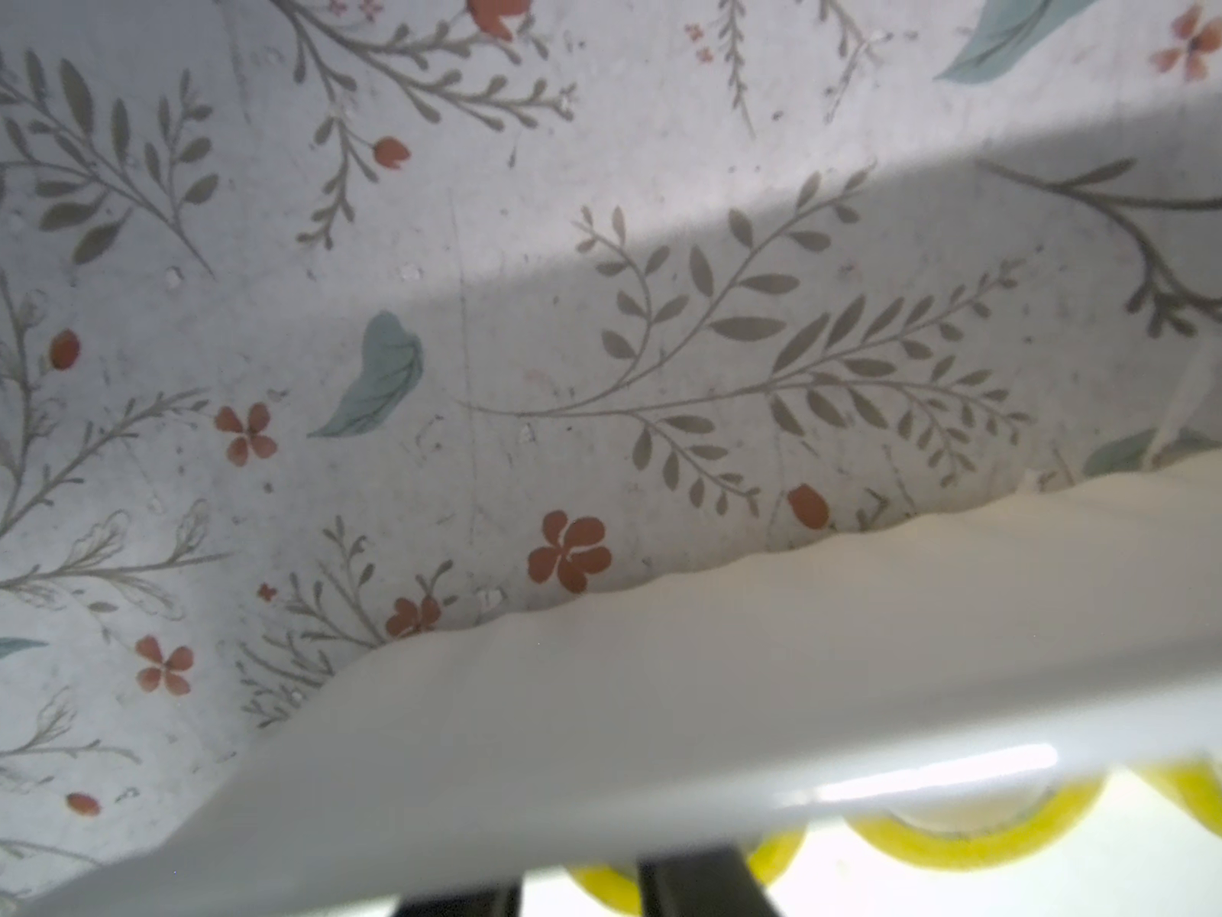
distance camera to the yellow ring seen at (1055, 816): 88 mm
